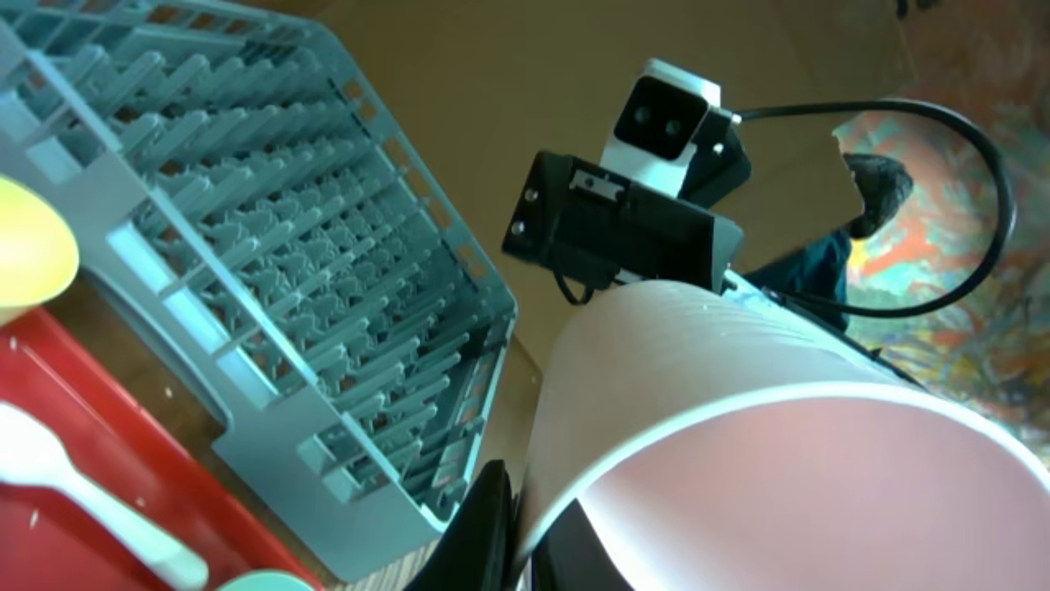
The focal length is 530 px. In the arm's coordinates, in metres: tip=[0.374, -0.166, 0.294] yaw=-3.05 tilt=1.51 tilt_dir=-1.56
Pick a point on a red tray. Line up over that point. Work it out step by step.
Red tray: at (59, 552)
Going straight down, the gripper lands at: (520, 485)
Gap right in the picture ≈ 0.006 m, ignoring height (the point only appears left of the landing spot because of the viewpoint)
Gap up in the picture ≈ 0.102 m, ignoring height (the point only appears below the landing spot because of the viewpoint)
Picture right, in the arm's axes = (cos(yaw), sin(yaw)) = (cos(-3.05), sin(-3.05)) = (-0.996, -0.091)
Picture up, in the arm's axes = (-sin(yaw), cos(yaw)) = (0.091, -0.996)
Move = gap right × picture right + gap up × picture up = 0.006 × (-0.996, -0.091) + 0.102 × (0.091, -0.996) = (0.003, -0.102) m
Goal = tip + move = (0.374, -0.166) + (0.003, -0.102) = (0.377, -0.268) m
Length of the move = √(0.003² + (-0.102)²) = 0.102 m
Lined up already (within 0.02 m)? 0.102 ≥ 0.02, so no
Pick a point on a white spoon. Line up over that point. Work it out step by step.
White spoon: at (35, 460)
Going straight down, the gripper lands at: (520, 485)
Gap right in the picture ≈ -0.034 m
Gap up in the picture ≈ 0.129 m
Picture right, in the arm's axes = (cos(yaw), sin(yaw)) = (cos(-3.05), sin(-3.05)) = (-0.996, -0.091)
Picture up, in the arm's axes = (-sin(yaw), cos(yaw)) = (0.091, -0.996)
Move = gap right × picture right + gap up × picture up = -0.034 × (-0.996, -0.091) + 0.129 × (0.091, -0.996) = (0.046, -0.125) m
Goal = tip + move = (0.374, -0.166) + (0.046, -0.125) = (0.420, -0.291) m
Length of the move = √(0.046² + (-0.125)²) = 0.133 m
Lined up already (within 0.02 m)? 0.133 ≥ 0.02, so no
